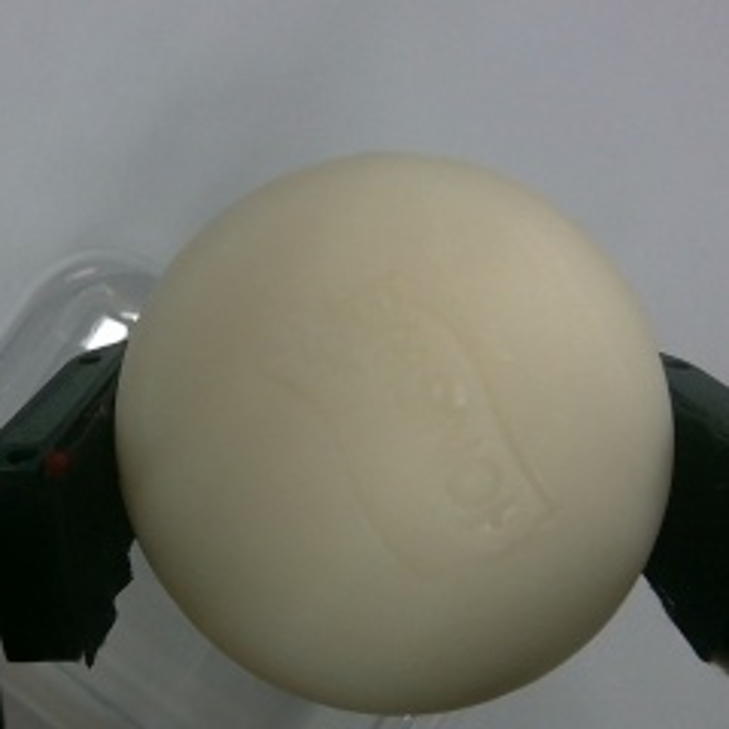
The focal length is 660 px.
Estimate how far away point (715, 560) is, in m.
0.07
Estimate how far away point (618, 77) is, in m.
0.17
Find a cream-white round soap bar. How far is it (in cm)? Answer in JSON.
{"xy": [396, 408], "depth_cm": 6.9}
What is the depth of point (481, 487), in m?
0.07
